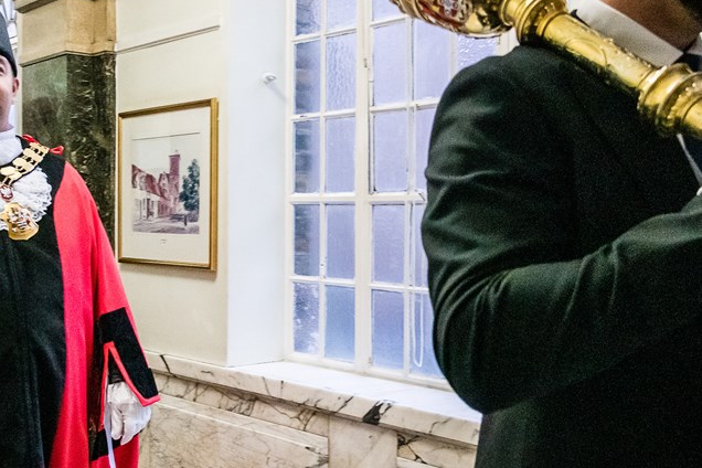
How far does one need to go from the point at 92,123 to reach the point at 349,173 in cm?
146

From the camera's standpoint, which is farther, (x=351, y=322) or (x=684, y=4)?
(x=351, y=322)

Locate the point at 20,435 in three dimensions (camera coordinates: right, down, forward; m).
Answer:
(-0.94, 0.58, 2.60)

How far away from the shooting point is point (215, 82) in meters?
3.90

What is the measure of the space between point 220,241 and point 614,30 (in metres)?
2.90

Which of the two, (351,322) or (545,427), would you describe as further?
(351,322)

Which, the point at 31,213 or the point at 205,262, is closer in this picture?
the point at 31,213

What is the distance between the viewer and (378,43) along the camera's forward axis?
370 cm

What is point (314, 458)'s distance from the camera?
3.49m

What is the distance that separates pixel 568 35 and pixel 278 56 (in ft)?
9.87

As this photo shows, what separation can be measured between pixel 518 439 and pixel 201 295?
301 centimetres

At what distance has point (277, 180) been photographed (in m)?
4.08

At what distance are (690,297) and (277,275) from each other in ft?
10.6

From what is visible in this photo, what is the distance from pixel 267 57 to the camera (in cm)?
401

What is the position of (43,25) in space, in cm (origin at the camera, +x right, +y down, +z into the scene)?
(-157, -106, 460)

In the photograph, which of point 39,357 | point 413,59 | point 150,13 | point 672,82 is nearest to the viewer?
point 672,82

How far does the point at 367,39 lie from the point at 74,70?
5.19 feet

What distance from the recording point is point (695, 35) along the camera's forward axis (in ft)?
3.93

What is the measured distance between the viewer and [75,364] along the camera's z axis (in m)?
2.82

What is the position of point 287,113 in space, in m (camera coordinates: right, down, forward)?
(-0.28, -0.53, 4.09)

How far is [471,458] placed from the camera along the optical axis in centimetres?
292

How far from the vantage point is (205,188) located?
396 centimetres

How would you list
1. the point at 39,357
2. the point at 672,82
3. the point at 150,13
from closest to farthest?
the point at 672,82 < the point at 39,357 < the point at 150,13
